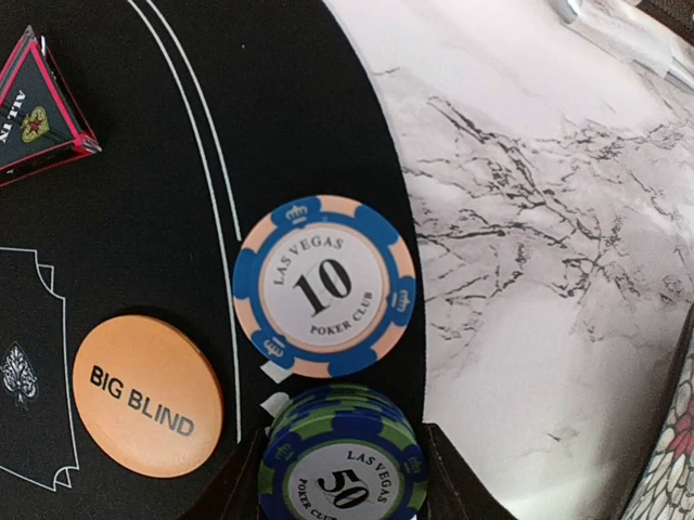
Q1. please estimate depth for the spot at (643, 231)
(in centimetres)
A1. 10

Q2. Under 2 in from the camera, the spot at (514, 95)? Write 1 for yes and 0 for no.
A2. 0

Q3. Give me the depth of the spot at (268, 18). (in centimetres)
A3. 10

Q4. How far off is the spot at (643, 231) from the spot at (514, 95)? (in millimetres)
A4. 69

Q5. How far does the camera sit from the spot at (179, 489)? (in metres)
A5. 0.09

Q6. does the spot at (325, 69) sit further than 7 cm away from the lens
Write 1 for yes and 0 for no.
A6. 1

